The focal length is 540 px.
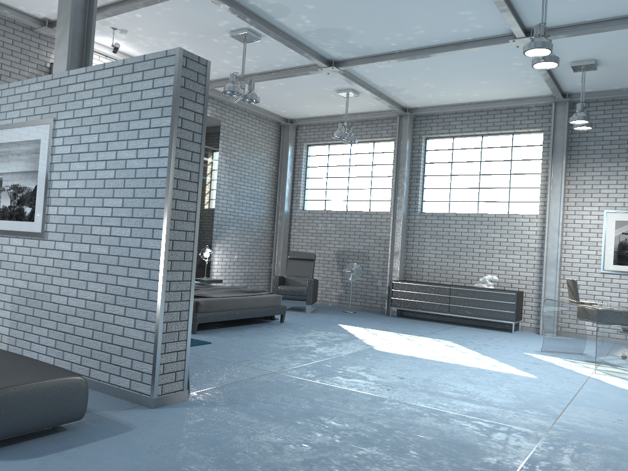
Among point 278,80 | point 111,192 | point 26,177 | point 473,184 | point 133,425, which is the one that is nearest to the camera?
point 133,425

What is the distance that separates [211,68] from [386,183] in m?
4.23

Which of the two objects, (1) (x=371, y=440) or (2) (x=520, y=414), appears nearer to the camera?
(1) (x=371, y=440)

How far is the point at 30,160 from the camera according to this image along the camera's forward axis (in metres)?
4.72

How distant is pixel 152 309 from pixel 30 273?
156cm

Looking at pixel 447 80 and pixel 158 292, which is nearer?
pixel 158 292

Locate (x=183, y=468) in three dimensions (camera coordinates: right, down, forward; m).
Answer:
(-0.67, 1.19, 2.77)

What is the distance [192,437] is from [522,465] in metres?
1.92

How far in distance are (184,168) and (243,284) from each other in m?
7.64

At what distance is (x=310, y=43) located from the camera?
24.8 feet

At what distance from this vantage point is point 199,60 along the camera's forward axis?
3.94 m

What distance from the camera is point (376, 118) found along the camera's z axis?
35.9 feet

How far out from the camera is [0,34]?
7088 millimetres

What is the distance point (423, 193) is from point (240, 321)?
15.1 feet

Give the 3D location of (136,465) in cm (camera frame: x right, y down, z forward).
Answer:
(-90, 117, 277)

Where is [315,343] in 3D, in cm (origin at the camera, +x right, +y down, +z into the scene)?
(2, 134, 676)

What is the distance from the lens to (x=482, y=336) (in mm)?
8367

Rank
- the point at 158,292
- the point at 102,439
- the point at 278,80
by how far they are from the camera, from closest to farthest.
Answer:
the point at 102,439 < the point at 158,292 < the point at 278,80

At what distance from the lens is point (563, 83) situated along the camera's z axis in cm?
849

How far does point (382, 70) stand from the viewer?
27.7 feet

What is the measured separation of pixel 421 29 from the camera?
22.3 feet

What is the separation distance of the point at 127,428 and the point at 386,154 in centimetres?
880

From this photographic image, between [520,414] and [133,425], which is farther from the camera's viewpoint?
[520,414]
